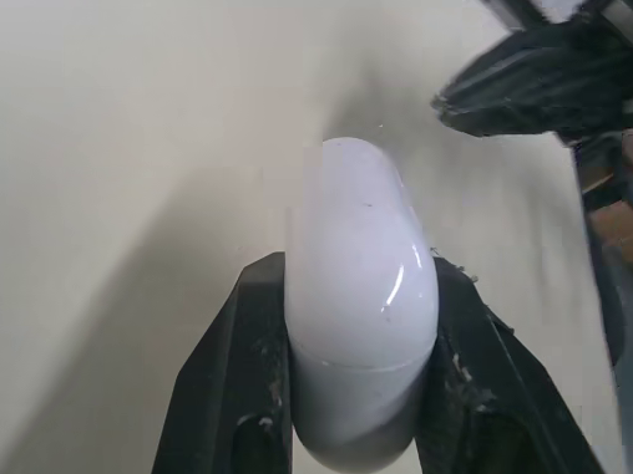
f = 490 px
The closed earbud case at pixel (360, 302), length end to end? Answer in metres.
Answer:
From one end to the other, the closed earbud case at pixel (360, 302) is roughly 0.051m.
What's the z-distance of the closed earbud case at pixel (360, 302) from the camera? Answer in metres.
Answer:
The camera is separated from the closed earbud case at pixel (360, 302) by 0.059m.
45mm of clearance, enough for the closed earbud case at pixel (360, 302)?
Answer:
yes
